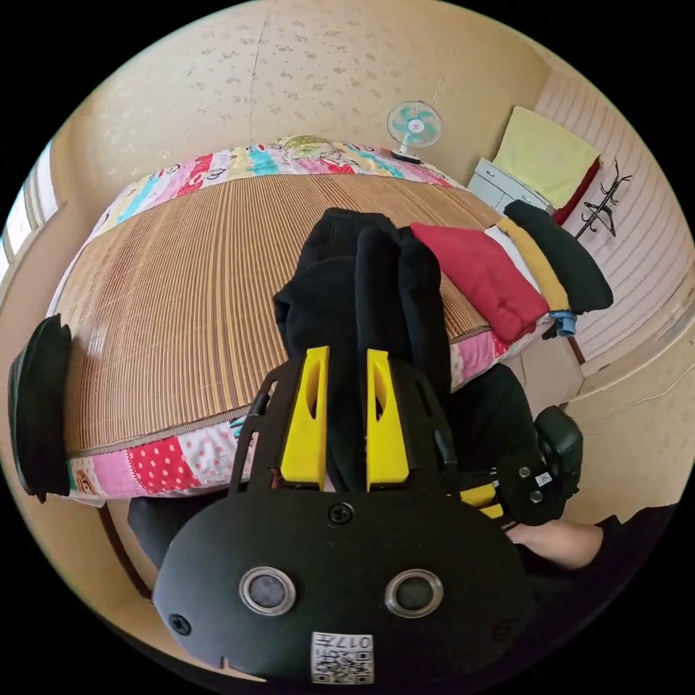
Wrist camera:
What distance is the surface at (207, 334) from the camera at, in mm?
~295 mm
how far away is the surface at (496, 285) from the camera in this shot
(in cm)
~40.0 cm
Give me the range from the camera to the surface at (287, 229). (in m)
~0.456 m
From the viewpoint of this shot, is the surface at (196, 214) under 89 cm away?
Yes
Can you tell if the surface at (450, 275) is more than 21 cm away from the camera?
Yes
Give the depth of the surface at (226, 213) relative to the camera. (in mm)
~470 mm
